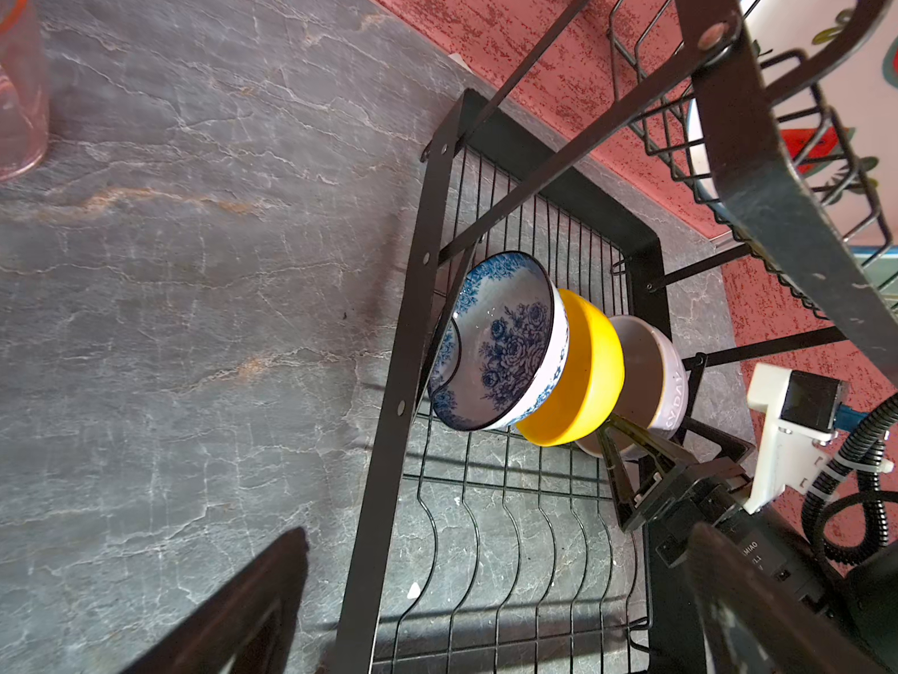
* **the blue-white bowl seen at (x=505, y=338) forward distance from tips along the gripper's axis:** 20.8 cm
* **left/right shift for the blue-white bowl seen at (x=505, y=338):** Right 1.0 cm
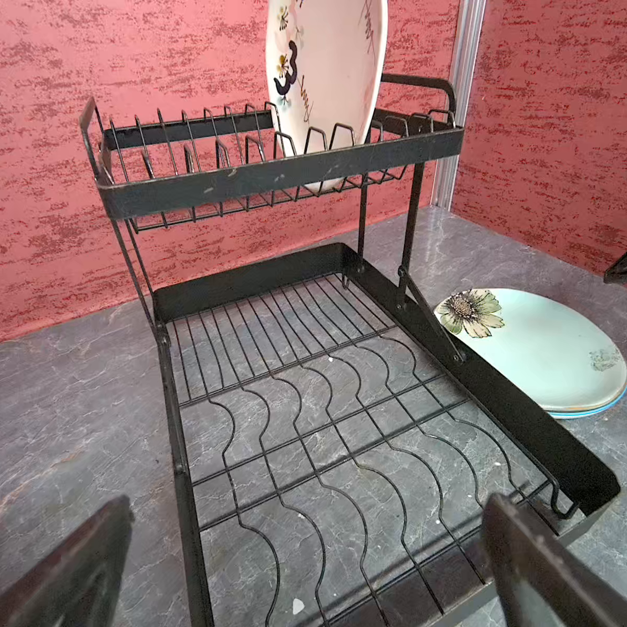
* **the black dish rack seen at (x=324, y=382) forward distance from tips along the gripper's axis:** 25.3 cm
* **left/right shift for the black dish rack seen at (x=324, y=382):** Right 2.4 cm
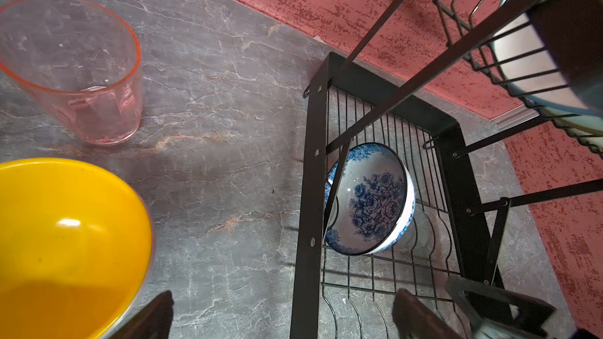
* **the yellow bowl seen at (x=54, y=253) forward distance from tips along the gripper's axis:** 7.0 cm
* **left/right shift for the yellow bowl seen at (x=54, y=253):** Left 17.5 cm
